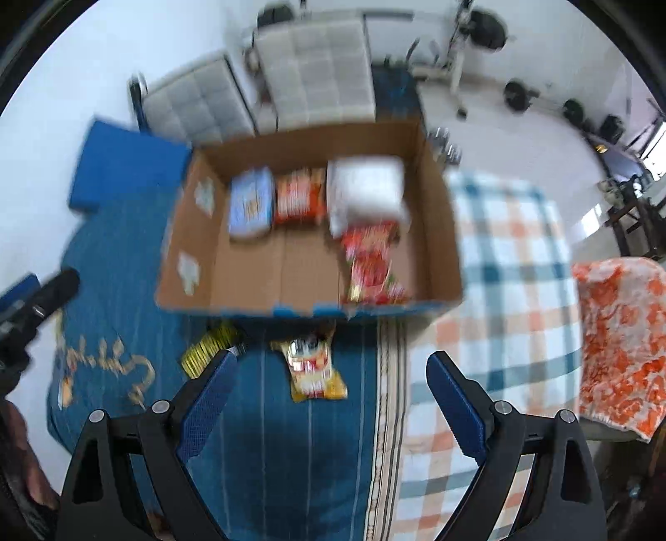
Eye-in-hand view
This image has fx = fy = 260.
Q1. What's the camera depth reading for point [388, 452]?
A. 65 mm B. 133 mm C. 275 mm D. 566 mm
A1. C

Q2. distance point [397, 277] and point [388, 452]
A. 236 mm B. 486 mm
A2. A

Q3. distance camera point [533, 179]
A. 1131 mm B. 1744 mm C. 734 mm D. 476 mm
A3. A

